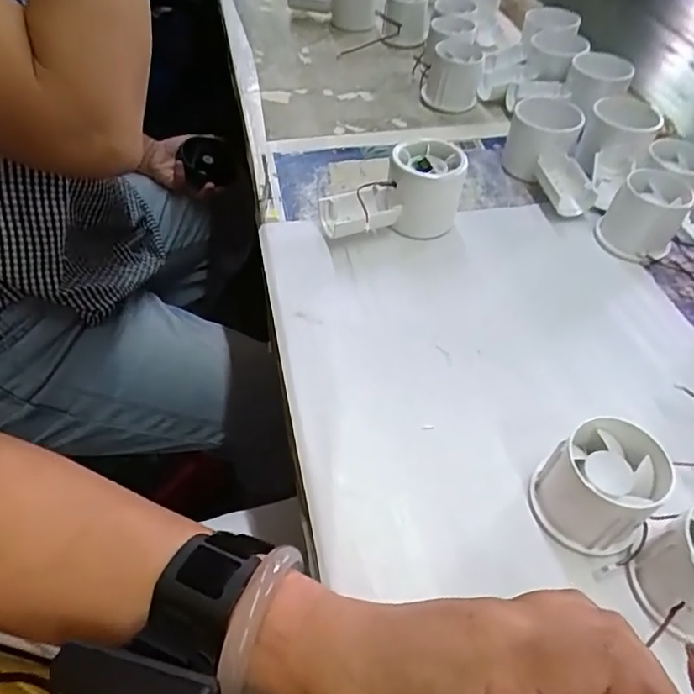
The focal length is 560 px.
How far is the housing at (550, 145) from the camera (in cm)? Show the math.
Opposite edges: (562, 98), (562, 216)
True size ≈ 10.2 cm
Size in the image = 216 − 98 = 118 px
Depth = focal length × true size / size in the image = 560 × 10.2 / 118 = 48.4 cm
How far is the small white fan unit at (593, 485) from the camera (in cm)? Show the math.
Opposite edges: (646, 431), (555, 539)
True size ≈ 7.3 cm
Size in the image = √((646 − 555)² + (539 − 431)²) = 141 px
Depth = focal length × true size / size in the image = 560 × 7.3 / 141 = 29.0 cm
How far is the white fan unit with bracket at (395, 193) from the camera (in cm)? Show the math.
Opposite edges: (319, 199), (460, 198)
True size ≈ 11.0 cm
Size in the image = √((460 − 319)² + (199 − 198)²) = 141 px
Depth = focal length × true size / size in the image = 560 × 11.0 / 141 = 43.7 cm
